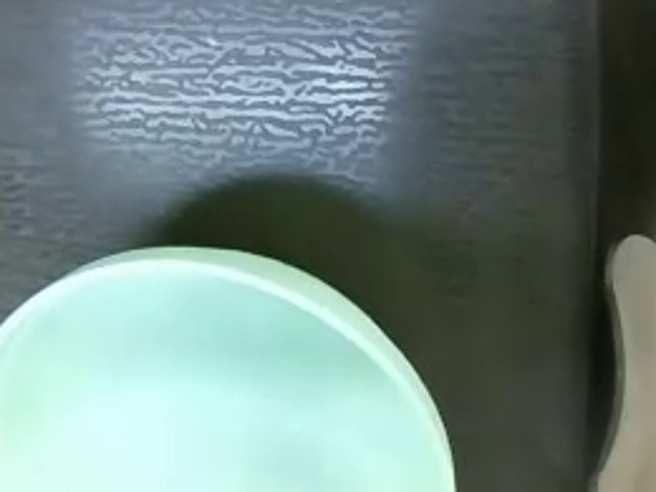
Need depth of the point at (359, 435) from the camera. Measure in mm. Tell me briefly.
The camera sees the point at (359, 435) at a depth of 238 millimetres.
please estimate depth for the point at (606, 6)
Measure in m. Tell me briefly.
The point at (606, 6) lies at roughly 0.201 metres from the camera.
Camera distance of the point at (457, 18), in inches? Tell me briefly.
The point at (457, 18) is at a depth of 8.2 inches.
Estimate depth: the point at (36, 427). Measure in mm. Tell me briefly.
In this image, the depth of the point at (36, 427) is roughly 218 millimetres.
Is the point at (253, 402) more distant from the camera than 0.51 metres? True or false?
false
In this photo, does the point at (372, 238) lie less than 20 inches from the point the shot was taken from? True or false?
true
